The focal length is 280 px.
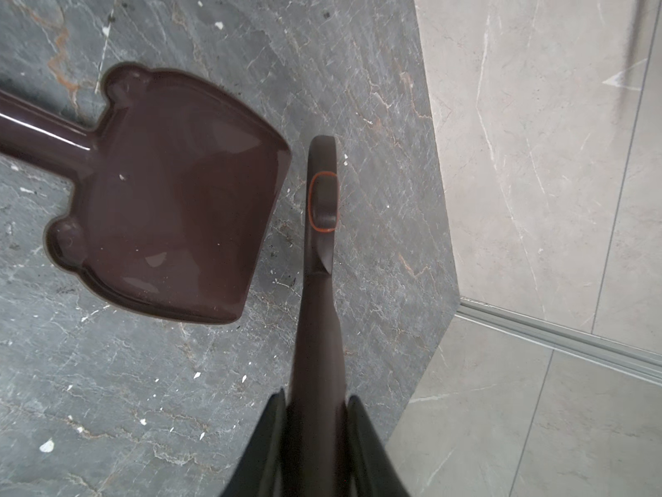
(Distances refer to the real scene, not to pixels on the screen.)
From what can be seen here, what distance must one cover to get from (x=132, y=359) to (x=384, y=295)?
1.077 ft

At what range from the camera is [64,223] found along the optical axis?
0.527ft

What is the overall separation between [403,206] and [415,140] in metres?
0.095

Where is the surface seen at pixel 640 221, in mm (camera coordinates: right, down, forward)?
(421, -35, 407)

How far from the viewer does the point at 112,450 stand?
19.8 cm

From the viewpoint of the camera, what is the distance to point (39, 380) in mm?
163

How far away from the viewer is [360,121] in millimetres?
338

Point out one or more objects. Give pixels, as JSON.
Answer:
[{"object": "slim brown handle", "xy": [318, 301]}]

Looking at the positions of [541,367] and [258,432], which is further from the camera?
[541,367]

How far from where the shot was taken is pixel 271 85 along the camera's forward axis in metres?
0.248

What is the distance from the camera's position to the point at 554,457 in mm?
485

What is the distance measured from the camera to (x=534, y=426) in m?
0.520

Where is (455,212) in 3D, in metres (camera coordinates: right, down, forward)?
(0.245, -0.066, 0.569)

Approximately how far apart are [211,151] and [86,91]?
0.263 feet

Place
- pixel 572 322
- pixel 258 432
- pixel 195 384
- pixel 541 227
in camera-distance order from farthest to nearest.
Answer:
pixel 572 322 → pixel 541 227 → pixel 195 384 → pixel 258 432

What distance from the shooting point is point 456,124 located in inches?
18.38

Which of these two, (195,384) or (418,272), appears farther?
(418,272)

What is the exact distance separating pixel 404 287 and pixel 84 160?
17.07 inches
